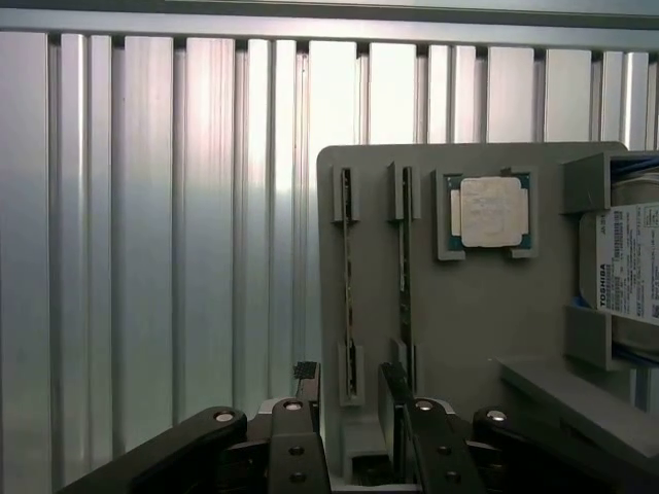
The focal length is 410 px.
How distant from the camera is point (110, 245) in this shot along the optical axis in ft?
0.870

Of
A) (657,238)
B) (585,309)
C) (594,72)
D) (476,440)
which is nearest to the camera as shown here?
(476,440)

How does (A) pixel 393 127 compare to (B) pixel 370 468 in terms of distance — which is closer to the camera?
(B) pixel 370 468

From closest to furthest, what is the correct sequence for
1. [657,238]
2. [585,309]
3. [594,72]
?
1. [657,238]
2. [585,309]
3. [594,72]

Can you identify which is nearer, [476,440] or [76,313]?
[476,440]

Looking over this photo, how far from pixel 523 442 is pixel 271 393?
0.205m

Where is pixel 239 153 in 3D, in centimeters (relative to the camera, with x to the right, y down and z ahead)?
(-5.9, -6.5, 26.8)

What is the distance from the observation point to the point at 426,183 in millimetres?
260

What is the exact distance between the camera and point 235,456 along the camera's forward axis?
0.305 feet

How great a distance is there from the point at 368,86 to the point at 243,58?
85mm

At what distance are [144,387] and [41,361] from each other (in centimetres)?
7.0

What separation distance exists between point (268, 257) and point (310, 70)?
5.01 inches

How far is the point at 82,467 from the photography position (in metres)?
0.267

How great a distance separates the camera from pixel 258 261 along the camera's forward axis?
0.268 meters

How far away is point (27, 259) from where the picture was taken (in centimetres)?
26.3

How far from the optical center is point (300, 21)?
26.5 centimetres

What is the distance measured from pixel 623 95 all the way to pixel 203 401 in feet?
1.154

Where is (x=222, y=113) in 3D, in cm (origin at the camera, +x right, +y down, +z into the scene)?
(-6.9, -9.1, 26.6)

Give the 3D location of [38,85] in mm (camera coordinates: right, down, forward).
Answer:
(-190, -109, 262)

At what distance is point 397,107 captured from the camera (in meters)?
0.269

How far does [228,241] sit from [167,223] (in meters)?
0.042

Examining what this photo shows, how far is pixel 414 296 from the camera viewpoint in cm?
26.2

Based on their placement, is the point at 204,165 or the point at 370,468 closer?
the point at 370,468
